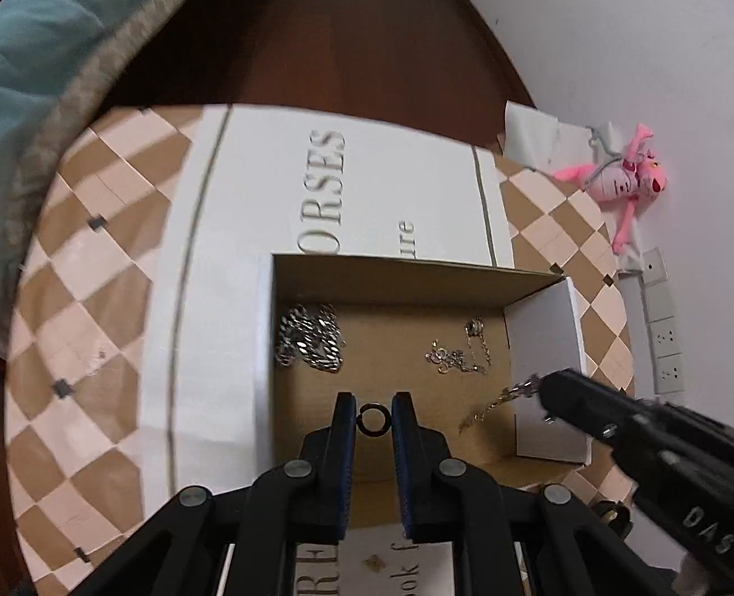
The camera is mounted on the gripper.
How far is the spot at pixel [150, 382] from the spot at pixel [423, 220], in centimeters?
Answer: 22.2
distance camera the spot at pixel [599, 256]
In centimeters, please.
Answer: 30.7
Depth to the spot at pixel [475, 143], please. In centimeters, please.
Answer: 95.8
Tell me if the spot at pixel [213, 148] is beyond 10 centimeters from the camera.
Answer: Yes.
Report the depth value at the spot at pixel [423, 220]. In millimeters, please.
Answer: 256
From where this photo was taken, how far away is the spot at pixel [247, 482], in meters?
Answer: 0.172
